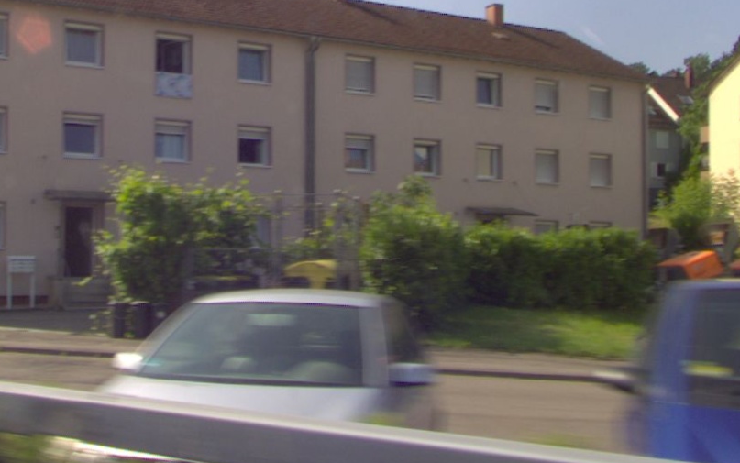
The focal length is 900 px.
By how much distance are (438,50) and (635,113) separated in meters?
10.2

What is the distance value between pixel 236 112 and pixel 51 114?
19.8ft

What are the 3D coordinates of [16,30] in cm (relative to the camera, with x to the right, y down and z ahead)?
(-1012, -556, 2457)

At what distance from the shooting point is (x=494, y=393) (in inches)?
499

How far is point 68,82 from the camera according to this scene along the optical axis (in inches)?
1000

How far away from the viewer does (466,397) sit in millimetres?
12231

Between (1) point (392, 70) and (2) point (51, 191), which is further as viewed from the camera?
(1) point (392, 70)

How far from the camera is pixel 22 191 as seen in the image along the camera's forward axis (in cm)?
2459

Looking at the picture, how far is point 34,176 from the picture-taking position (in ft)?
81.3

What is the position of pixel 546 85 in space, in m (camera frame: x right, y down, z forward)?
(6.62, -5.42, 36.39)

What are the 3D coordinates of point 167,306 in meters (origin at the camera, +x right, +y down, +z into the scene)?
(-3.86, 1.39, 16.84)

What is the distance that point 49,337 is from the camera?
16613 millimetres

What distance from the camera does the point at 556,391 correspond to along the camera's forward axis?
1303cm

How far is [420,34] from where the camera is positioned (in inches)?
1370

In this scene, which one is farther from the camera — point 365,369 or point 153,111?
point 153,111

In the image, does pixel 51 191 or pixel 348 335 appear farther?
pixel 51 191

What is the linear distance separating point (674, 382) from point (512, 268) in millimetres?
19456

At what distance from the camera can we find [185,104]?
90.4 ft

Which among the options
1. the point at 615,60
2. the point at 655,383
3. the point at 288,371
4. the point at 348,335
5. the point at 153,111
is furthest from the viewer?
the point at 615,60

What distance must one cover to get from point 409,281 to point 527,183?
19.4 meters

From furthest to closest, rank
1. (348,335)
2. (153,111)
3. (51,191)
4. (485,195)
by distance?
1. (485,195)
2. (153,111)
3. (51,191)
4. (348,335)

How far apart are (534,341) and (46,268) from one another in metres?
14.7

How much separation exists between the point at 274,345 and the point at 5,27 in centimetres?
2197
